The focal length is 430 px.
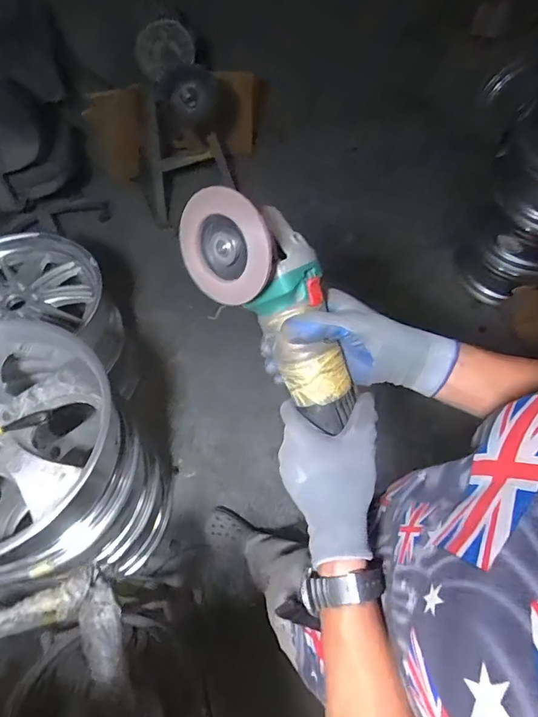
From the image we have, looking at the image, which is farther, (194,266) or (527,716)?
(194,266)

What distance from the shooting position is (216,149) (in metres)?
1.75

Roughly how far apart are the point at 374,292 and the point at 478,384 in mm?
1736

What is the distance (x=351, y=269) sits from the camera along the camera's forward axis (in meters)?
2.02

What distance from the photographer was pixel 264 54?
1.31 meters

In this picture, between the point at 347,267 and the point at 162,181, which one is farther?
the point at 347,267

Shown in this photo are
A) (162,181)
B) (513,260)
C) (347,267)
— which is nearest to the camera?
(513,260)

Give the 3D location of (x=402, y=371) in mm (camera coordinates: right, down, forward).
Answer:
(136, 13, 439)

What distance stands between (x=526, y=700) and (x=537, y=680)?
10mm

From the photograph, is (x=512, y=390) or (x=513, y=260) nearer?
(x=512, y=390)

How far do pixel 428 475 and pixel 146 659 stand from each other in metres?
0.98

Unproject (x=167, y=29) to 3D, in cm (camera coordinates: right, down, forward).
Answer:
(-30.2, -98.0, 129.0)

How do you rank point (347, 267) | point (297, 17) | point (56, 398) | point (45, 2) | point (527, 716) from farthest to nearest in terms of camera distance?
point (347, 267) > point (45, 2) > point (297, 17) > point (56, 398) > point (527, 716)

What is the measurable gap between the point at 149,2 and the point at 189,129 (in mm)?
520

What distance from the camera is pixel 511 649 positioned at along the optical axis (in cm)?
20.0

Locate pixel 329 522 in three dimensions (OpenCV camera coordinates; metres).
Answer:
(0.051, 0.139, 0.365)

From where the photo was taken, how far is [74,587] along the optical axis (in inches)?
23.45

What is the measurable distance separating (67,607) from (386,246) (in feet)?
5.68

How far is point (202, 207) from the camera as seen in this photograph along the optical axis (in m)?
0.36

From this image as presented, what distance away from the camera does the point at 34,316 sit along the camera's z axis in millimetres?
1176

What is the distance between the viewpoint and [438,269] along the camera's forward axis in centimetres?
193.4

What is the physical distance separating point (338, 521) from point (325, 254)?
5.655 ft

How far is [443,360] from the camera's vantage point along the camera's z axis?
42.9 centimetres
